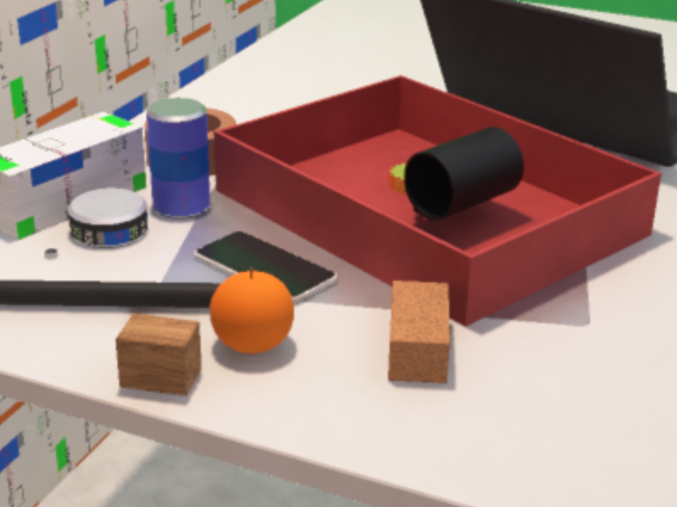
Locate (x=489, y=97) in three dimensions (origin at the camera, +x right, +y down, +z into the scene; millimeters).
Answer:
(202, -209, 1604)

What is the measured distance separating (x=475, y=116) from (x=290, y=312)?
491 millimetres

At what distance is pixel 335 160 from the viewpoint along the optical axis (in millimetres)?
1476

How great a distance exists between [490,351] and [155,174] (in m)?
0.44

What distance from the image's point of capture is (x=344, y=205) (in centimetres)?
122.3

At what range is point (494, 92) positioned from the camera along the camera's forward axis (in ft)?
5.21

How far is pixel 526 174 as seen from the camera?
1.42 meters

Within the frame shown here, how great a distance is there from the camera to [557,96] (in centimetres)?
151.2

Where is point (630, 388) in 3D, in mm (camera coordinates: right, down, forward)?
(259, 120, 1054)

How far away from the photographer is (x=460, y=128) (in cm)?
148.4

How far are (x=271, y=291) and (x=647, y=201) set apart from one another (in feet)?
1.50

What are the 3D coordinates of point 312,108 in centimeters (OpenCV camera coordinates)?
(-3.2, -17.7, 145.1)

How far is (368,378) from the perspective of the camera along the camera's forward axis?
106.0 cm

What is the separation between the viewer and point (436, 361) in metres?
1.04

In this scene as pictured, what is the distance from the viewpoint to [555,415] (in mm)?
1015
